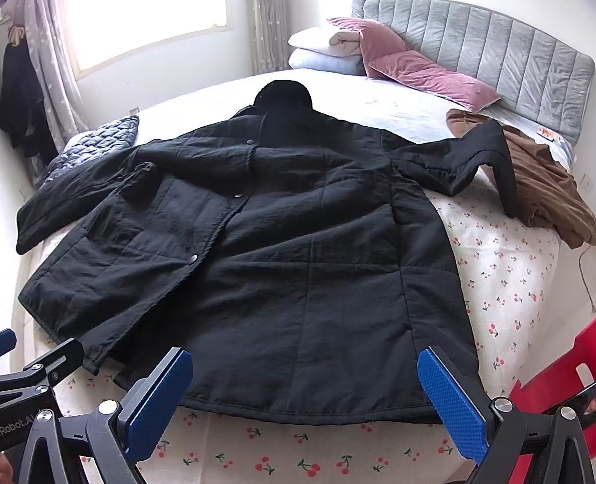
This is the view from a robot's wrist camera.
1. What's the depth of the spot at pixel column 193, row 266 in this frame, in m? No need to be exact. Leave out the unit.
0.30
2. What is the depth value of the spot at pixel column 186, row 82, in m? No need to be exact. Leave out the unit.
1.91
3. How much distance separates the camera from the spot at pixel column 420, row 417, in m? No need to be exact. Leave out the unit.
0.16
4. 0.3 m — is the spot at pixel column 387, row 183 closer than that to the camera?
nope
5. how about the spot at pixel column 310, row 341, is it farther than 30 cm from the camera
nope
